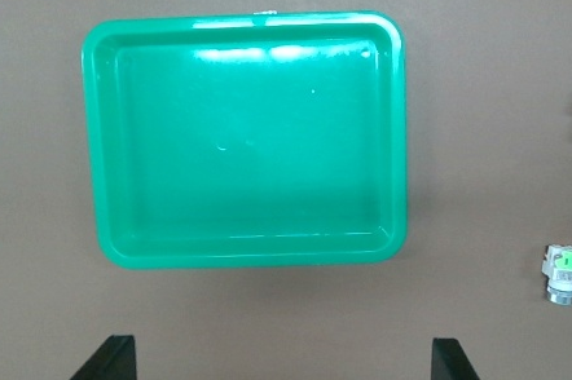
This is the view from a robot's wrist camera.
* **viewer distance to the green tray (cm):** 55.5
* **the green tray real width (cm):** 33.5
